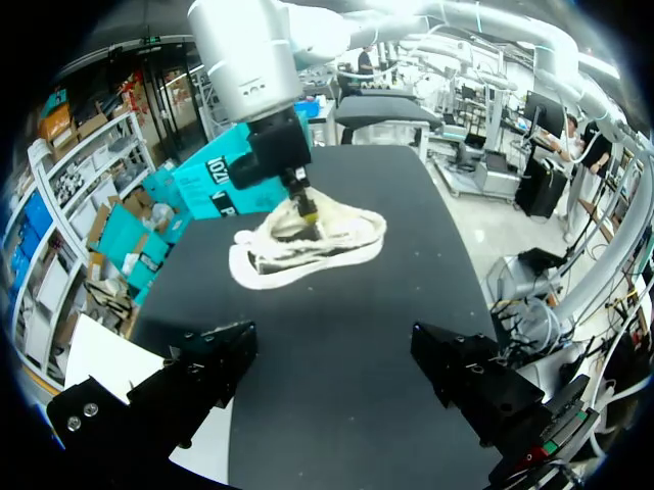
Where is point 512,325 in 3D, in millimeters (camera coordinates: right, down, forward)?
(869, 360, 733)

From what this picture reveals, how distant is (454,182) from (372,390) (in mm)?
1998

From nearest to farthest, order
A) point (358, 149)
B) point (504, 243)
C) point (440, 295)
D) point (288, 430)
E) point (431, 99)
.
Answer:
point (288, 430)
point (440, 295)
point (358, 149)
point (504, 243)
point (431, 99)

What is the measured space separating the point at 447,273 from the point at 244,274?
0.334 m

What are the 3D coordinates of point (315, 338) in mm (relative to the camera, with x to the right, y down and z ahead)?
(-25, 122, 283)

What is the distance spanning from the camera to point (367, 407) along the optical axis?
0.211 m

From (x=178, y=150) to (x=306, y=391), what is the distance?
3520 mm

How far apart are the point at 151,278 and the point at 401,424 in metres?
1.406

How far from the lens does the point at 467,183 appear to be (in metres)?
1.692

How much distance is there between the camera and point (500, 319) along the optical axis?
31.48 inches

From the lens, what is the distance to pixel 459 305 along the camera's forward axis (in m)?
0.289

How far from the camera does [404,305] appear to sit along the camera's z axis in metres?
0.303

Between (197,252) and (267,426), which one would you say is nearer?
(267,426)

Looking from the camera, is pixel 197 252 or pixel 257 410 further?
pixel 197 252

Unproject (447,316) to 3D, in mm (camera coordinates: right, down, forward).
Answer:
(169, 99, 280)

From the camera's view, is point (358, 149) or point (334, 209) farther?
point (358, 149)

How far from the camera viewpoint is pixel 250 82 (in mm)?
151

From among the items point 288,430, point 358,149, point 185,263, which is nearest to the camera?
point 288,430

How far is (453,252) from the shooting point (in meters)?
0.360

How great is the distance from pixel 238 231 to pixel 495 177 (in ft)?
6.611

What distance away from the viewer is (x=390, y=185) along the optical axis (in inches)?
20.78

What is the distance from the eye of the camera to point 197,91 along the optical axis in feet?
7.282

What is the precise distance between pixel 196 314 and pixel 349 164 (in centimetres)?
57.0
